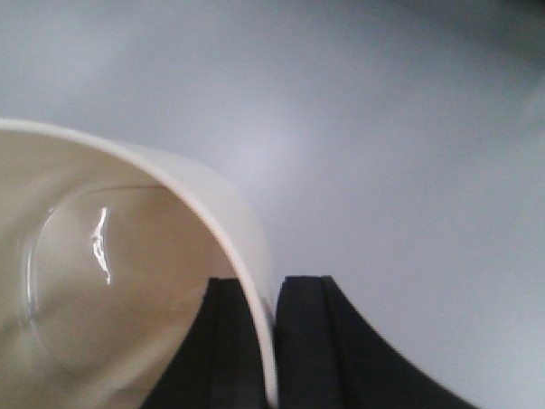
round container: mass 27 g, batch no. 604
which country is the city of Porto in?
Portugal
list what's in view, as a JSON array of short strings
["cream cup-like container", "black gripper fingers", "grey surface"]
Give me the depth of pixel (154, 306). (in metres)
0.18 m.
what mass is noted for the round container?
27 g
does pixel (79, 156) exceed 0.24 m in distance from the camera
No.
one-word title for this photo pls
Closeup
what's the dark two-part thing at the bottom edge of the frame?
It looks like the gripper's black fingers.
